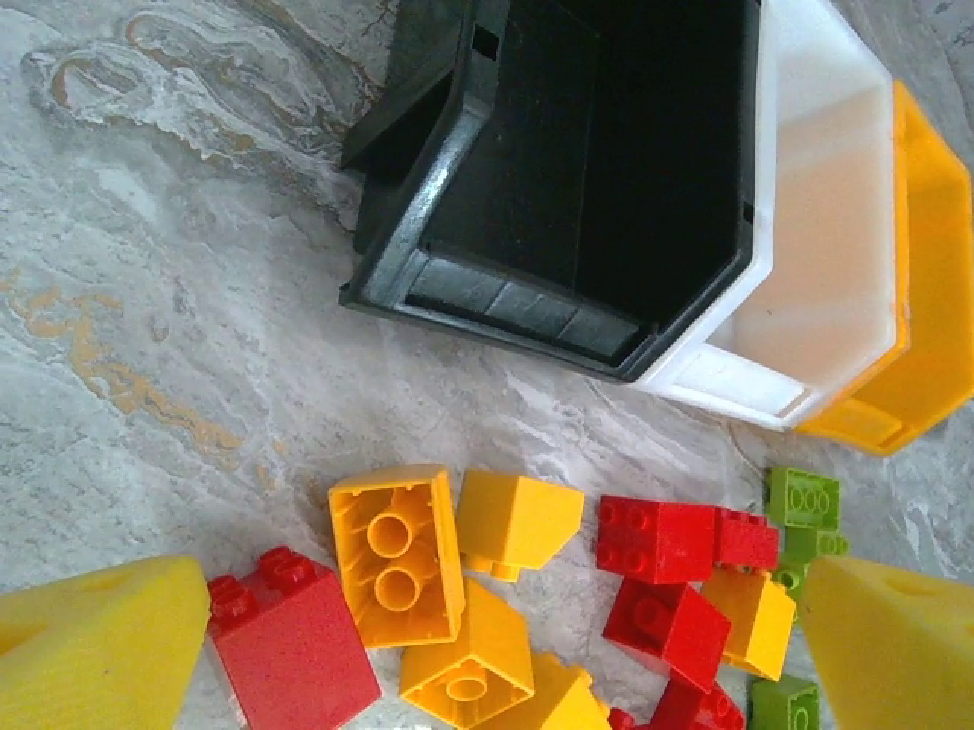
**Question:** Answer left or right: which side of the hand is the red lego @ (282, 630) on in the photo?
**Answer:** Left.

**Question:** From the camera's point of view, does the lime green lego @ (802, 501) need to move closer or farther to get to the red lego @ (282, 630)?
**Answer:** Closer.

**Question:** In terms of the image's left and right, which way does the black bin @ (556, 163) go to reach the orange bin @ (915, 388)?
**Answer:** Right.

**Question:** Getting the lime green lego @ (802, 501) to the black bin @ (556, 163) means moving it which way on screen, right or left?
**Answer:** Left.

